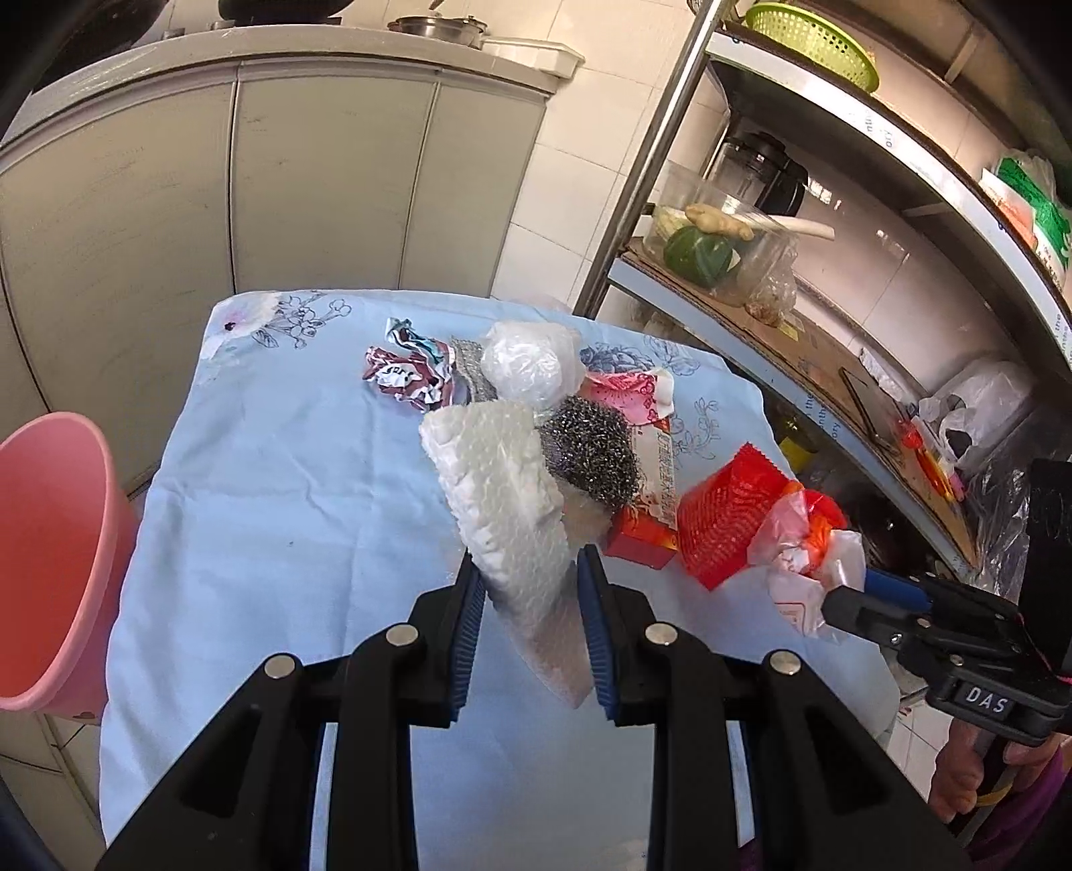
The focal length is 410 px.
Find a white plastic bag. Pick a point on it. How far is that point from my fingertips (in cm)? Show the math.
Where the fingertips would meet: pixel (532, 563), depth ≈ 13.1 cm
White plastic bag: pixel (534, 364), depth ≈ 21.8 cm
Ahead = object depth - fingertip depth = 21.8 - 13.1 = 8.7 cm
Right of the fingertips ≈ 0.1 cm
Down from the fingertips ≈ -8.3 cm
Straight-line distance = √(ahead² + right² + down²) = √(8.7² + 0.1² + (-8.3)²) = 12.0 cm
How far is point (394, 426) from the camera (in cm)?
25.7
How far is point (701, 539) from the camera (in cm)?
22.9
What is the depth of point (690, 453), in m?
0.33
